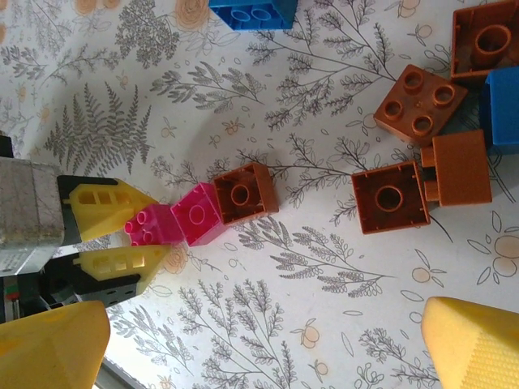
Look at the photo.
A person faces the camera. To push the pink lego seen at x=154, y=226 toward the orange-brown lego seen at x=418, y=105, which way should they slide it, their right or left?
Left.
Which side edge of the frame is the pink lego seen at x=154, y=226 closest to: left or right?
Left.
With x increasing to the right across the image, is the x-coordinate of the orange-brown lego seen at x=418, y=105 less than that of the blue lego seen at x=240, y=14?
No.
Reading the photo as a north-up map, which of the pink lego seen at x=154, y=226 or the blue lego seen at x=240, y=14 would you reach first when walking in from its northern edge?
The blue lego.
With y growing downward, would a filter keeping objects whose y is smaller than the y of the pink lego seen at x=154, y=226 keep the orange-brown lego seen at x=418, y=105?
Yes.
